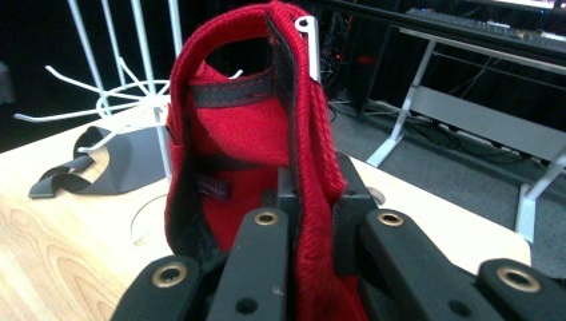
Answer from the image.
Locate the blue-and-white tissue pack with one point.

I can't find the blue-and-white tissue pack in this picture.

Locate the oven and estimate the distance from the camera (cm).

The camera can't see the oven from here.

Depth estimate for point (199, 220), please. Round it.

In this image, the depth of point (199, 220) is roughly 16 cm.

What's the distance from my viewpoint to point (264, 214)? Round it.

The distance from the camera to point (264, 214) is 8 cm.

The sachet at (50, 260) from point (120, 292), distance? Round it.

I can't find the sachet in this picture.

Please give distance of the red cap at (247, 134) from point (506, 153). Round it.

The vector from the red cap at (247, 134) to point (506, 153) has a length of 231 cm.

